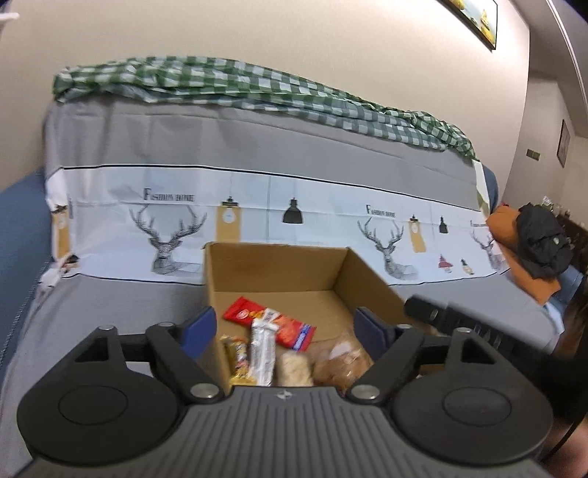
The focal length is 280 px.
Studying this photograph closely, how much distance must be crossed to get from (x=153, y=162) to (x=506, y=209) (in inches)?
65.48

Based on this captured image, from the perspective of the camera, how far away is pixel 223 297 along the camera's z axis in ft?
1.577

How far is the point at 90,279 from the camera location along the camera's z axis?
1.468 feet

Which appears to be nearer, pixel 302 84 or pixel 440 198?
pixel 302 84

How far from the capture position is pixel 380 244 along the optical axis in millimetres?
797

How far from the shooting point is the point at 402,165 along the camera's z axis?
86.1cm

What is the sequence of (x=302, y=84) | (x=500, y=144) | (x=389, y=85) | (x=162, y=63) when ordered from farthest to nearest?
(x=500, y=144) > (x=389, y=85) > (x=302, y=84) > (x=162, y=63)

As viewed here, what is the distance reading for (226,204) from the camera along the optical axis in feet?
2.148

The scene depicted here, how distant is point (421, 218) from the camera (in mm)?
888

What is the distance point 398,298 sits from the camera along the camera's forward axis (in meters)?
0.406

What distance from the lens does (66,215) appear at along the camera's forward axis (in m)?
0.447

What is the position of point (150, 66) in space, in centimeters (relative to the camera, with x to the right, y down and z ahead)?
(-34.2, -45.1, 51.5)

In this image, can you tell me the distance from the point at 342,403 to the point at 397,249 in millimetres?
832

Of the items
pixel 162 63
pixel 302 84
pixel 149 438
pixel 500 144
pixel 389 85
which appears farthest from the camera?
pixel 500 144

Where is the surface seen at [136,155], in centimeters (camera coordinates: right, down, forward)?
(-35.7, -21.4, 55.4)

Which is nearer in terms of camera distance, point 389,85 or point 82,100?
point 82,100

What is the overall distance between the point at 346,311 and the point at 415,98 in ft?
3.250

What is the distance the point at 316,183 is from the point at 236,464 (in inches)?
29.20

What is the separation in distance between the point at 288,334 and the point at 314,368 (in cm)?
9.4

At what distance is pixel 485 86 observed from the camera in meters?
1.079

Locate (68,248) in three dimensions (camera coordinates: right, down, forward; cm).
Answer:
(-49.5, 0.7, 47.4)

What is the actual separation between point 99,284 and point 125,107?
413 mm

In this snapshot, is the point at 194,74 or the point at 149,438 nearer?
the point at 149,438
